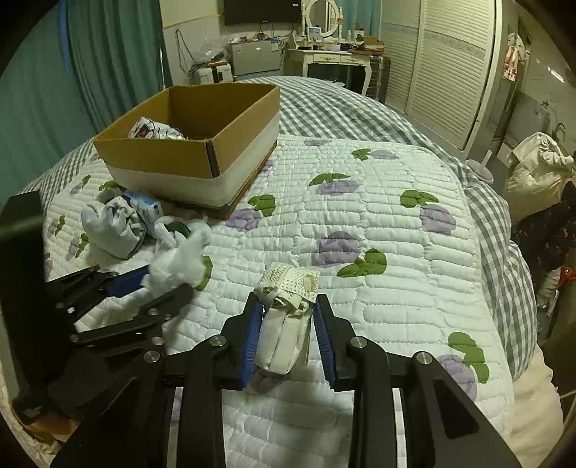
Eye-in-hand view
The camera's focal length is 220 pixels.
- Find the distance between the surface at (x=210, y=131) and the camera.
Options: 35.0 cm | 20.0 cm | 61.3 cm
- 35.0 cm
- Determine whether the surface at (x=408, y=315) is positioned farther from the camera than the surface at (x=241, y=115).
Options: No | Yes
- No
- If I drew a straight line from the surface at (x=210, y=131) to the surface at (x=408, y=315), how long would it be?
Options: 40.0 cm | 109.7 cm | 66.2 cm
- 40.0 cm
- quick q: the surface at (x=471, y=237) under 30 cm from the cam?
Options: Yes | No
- Yes
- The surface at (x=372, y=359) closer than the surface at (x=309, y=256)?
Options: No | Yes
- Yes
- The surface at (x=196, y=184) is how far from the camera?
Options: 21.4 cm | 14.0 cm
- 21.4 cm
